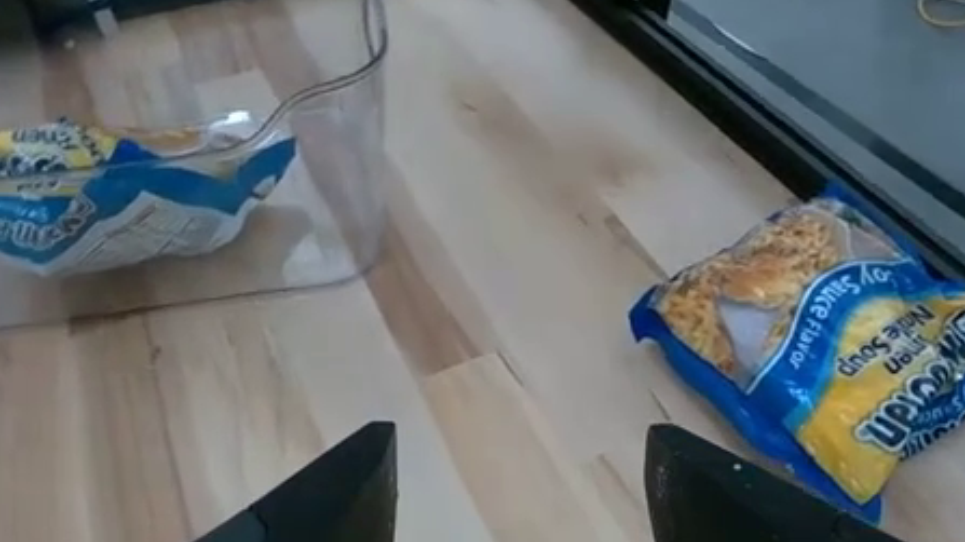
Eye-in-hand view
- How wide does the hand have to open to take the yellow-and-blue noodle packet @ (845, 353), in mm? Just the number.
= 110
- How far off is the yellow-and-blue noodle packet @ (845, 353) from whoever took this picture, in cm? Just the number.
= 26.5
